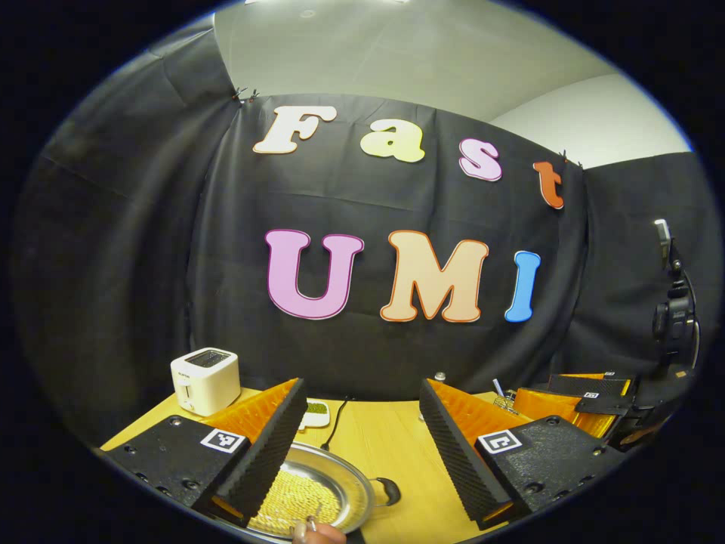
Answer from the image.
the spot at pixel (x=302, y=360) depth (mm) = 697
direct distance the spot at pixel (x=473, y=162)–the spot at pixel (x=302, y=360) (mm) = 1002
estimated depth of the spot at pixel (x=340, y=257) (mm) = 720
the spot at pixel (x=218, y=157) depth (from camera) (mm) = 712
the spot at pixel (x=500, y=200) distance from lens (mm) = 758
